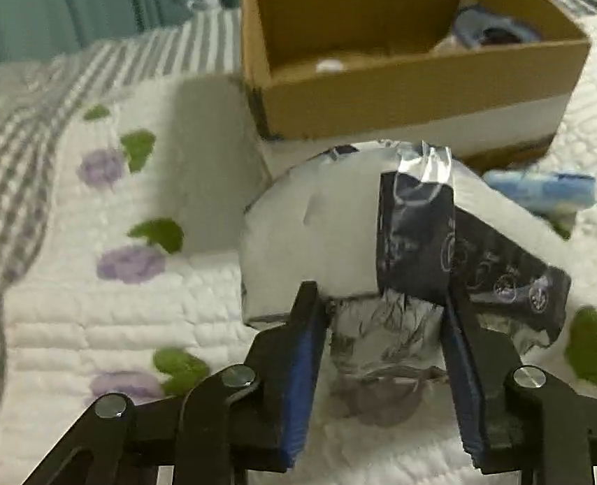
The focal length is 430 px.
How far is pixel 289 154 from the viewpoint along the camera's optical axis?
0.245 metres

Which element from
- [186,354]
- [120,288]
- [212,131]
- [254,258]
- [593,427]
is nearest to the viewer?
[593,427]

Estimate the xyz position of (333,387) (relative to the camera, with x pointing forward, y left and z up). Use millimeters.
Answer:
(201, -15, -71)

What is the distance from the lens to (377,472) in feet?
0.556

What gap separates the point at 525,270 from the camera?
0.124 metres

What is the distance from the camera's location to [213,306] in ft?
0.797

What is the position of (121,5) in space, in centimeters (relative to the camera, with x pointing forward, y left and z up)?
(167.6, 88.0, 105.0)

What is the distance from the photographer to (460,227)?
0.116 meters

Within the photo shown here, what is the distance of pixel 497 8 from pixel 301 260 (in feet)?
1.062

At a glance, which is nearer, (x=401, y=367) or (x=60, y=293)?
(x=401, y=367)

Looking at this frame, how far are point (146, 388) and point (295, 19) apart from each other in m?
0.314

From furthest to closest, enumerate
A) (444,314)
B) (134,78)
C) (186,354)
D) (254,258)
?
(134,78) > (186,354) > (254,258) > (444,314)

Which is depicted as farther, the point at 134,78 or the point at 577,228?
the point at 134,78

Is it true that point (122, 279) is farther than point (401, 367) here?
Yes

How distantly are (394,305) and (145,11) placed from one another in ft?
7.378

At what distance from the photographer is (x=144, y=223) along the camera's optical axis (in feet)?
0.957

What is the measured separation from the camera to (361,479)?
0.169 metres

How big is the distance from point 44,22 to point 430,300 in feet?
4.610

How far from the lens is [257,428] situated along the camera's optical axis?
0.072 meters

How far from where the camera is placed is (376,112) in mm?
226

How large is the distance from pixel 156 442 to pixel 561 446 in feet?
0.231

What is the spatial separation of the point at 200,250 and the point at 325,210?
0.170 metres

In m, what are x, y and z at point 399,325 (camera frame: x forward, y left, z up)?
(0.110, -0.026, -0.022)
